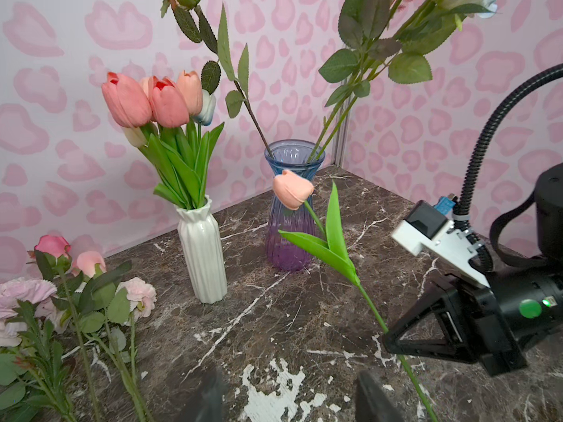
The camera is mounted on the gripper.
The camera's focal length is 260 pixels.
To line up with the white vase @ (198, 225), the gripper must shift left.
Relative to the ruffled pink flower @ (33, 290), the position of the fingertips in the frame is lower.
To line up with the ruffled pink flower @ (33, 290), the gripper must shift left.
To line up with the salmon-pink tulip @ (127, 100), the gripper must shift left.
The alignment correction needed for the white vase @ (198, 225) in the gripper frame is 0.13 m left and 0.07 m down.
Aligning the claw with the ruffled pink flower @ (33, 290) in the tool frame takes 0.35 m left and 0.14 m down.
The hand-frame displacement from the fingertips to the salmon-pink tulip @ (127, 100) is 0.15 m left, 0.08 m up and 0.21 m forward.
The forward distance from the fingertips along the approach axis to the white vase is 0.28 m.
